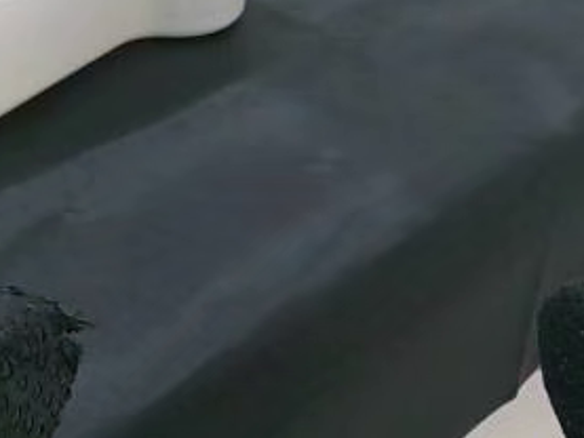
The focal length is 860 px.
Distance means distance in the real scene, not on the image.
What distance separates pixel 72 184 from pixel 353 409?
9.6cm

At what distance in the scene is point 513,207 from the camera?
269mm

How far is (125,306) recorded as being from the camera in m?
0.189

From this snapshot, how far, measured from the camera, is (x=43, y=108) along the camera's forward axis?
0.809ft

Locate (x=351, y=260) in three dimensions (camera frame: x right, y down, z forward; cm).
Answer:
(1.4, 1.1, 22.1)

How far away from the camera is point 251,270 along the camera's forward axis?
207mm

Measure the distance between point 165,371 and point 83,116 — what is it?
95 millimetres

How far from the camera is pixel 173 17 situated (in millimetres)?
284

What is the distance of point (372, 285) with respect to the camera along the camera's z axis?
22.4 centimetres

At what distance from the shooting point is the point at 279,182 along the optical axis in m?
0.234

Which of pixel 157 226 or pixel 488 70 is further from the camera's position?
pixel 488 70

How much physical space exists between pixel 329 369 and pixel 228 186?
55 millimetres

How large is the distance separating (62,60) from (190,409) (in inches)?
4.91

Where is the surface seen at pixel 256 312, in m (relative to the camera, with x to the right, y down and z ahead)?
(-0.009, 0.022, 0.200)

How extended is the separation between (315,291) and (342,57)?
0.112 m

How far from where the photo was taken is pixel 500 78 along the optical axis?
0.301 metres

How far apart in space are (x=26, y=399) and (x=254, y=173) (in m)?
0.156

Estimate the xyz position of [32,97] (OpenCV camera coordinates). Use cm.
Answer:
(-7.7, -3.6, 25.0)

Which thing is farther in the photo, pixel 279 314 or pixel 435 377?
pixel 435 377

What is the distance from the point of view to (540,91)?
0.984ft
